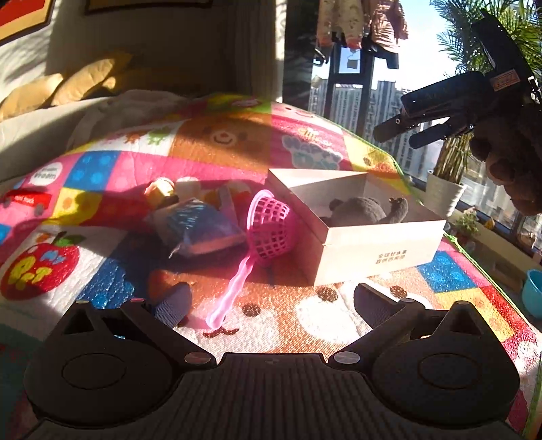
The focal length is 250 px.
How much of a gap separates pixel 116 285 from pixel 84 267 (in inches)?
2.17

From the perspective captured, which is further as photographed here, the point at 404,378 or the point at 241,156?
the point at 241,156

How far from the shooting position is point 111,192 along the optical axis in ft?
1.23

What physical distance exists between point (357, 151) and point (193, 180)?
40.7 centimetres

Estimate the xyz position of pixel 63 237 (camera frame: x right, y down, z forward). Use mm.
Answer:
(-285, 20, 260)

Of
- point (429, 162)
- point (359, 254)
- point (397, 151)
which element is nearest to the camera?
point (359, 254)

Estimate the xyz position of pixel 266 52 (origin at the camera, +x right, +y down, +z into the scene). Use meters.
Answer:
(-0.020, -0.636, 0.792)

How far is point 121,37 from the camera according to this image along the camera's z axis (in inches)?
32.42

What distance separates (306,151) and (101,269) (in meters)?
0.45

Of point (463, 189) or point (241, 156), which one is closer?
point (241, 156)

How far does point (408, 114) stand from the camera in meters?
0.18

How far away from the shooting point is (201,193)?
0.42m

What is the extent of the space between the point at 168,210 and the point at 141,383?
0.26 metres

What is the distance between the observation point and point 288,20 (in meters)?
0.88

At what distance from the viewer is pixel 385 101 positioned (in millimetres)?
2360

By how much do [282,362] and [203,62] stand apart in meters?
1.27

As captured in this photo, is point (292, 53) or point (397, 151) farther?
point (397, 151)

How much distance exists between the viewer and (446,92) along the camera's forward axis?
0.15 meters

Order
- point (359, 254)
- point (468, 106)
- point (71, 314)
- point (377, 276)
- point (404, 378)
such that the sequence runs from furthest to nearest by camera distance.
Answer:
point (377, 276) → point (359, 254) → point (468, 106) → point (71, 314) → point (404, 378)

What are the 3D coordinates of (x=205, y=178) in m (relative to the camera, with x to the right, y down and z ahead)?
(-0.119, -0.079, 0.438)

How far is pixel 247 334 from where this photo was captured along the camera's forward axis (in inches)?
7.65

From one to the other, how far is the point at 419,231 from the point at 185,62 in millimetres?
1201

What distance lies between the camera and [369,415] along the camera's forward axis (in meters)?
0.04
